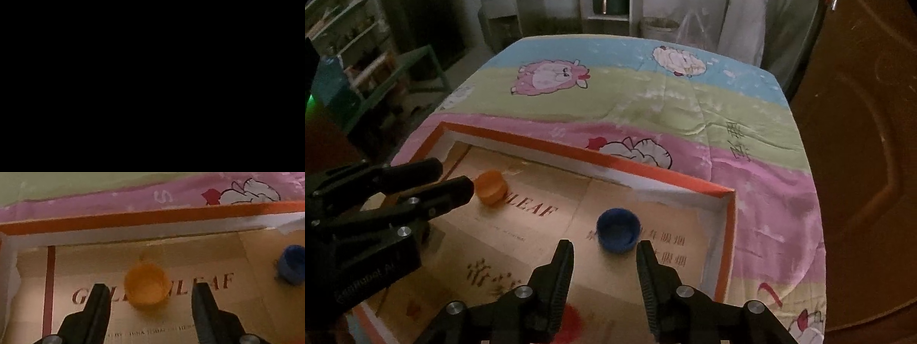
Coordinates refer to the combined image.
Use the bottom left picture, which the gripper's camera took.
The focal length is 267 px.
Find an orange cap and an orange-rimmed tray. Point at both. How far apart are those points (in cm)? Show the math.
Orange cap: pixel (146, 283), depth: about 17.2 cm
Orange-rimmed tray: pixel (169, 216), depth: about 18.6 cm
Gap in the image plane: about 4.6 cm
Depth gap = 18.6 - 17.2 = 1.4 cm
Total distance = sqrt(gap in the image plane^2 + depth gap^2) = sqrt(4.6^2 + 1.4^2) = 4.8 cm
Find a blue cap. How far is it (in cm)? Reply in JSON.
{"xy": [296, 263], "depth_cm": 18.1}
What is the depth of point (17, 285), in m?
0.173
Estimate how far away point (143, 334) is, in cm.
15.9
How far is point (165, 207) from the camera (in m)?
0.226
